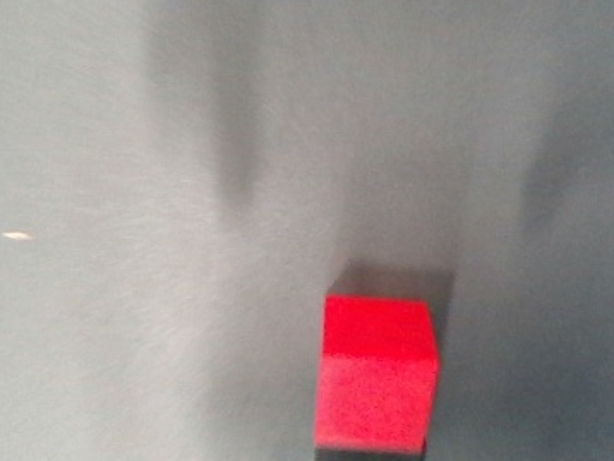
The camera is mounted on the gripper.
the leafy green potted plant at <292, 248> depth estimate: no leafy green potted plant in this image
red cube (x, y): <379, 371>
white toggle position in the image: no white toggle visible
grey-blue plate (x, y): grey-blue plate not found
